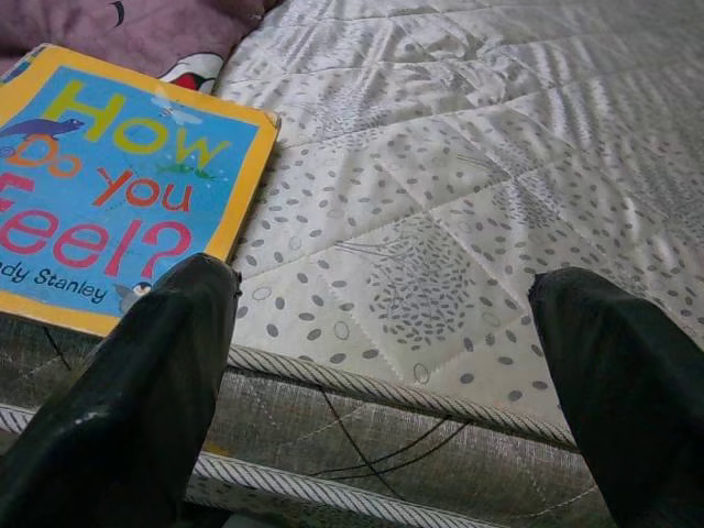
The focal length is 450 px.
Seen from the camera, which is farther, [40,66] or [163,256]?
[40,66]

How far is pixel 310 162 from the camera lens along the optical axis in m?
0.327

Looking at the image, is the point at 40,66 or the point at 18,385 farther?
the point at 40,66

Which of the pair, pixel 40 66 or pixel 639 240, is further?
pixel 639 240

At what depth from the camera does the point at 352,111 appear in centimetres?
38.1

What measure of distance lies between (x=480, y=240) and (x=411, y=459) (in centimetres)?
15.3

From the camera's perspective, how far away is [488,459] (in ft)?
0.736

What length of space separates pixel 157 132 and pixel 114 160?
34 millimetres

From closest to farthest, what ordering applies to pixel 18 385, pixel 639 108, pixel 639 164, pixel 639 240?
pixel 18 385 < pixel 639 240 < pixel 639 164 < pixel 639 108

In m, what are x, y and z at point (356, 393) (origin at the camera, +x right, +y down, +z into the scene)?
(0.002, 0.066, 0.221)

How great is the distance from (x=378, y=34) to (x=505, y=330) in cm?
37.6

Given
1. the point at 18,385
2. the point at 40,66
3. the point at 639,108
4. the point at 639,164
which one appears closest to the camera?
the point at 18,385

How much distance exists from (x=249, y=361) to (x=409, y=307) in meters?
0.097

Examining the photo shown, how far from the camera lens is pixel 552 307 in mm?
91

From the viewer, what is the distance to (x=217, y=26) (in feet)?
1.249

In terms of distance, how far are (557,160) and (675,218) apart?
0.108m

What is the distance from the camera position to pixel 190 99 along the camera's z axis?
30.6cm

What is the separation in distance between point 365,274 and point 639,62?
0.583 meters

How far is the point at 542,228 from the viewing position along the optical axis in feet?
1.087

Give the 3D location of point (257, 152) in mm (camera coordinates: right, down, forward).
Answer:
(-62, -70, 292)

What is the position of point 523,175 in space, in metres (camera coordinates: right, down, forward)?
(0.141, -0.070, 0.370)

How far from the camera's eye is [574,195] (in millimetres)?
368

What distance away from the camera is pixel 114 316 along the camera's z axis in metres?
0.208
